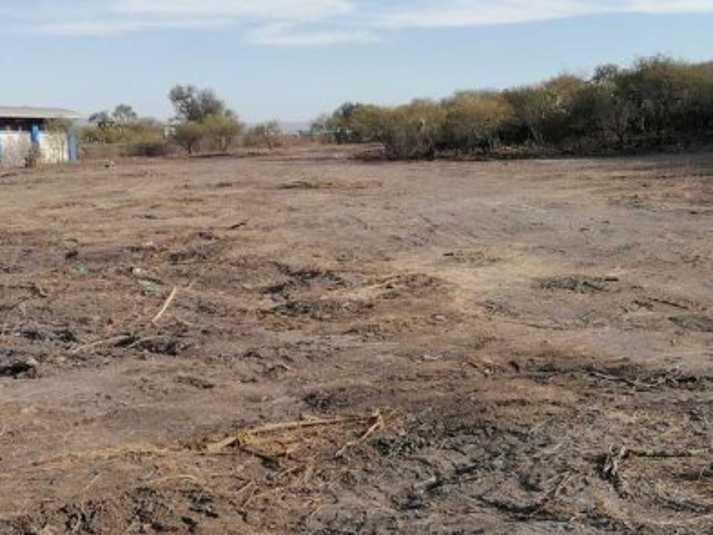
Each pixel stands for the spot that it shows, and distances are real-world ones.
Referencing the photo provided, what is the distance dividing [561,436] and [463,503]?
3.49 feet

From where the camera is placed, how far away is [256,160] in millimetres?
39109

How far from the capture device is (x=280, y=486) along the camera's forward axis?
5.26 m

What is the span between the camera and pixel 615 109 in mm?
32171

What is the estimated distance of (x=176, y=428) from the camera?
20.8 ft

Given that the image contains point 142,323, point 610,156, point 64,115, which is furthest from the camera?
point 64,115

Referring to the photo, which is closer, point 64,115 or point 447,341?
point 447,341

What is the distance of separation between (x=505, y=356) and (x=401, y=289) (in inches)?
115

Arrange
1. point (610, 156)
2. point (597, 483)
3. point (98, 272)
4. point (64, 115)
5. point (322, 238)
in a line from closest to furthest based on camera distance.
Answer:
point (597, 483) < point (98, 272) < point (322, 238) < point (610, 156) < point (64, 115)

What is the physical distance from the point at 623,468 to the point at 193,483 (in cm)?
217

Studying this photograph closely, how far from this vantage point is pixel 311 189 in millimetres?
22987

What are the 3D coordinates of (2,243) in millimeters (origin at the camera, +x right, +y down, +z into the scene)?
(-5044, -337, 15338)

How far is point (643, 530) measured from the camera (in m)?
4.46

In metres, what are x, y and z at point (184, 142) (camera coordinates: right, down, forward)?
(-8.85, -6.45, 54.64)

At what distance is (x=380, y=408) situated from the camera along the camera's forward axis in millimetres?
6442

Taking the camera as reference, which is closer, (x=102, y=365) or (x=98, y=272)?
(x=102, y=365)

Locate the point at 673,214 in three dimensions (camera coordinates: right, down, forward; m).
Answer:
(4.75, -0.79, 15.36)

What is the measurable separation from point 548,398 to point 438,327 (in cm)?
230

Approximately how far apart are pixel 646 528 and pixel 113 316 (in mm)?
6350

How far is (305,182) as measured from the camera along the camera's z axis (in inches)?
976

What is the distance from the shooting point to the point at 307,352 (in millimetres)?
8038

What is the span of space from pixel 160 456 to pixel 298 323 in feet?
11.2

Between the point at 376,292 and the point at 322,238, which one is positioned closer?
the point at 376,292
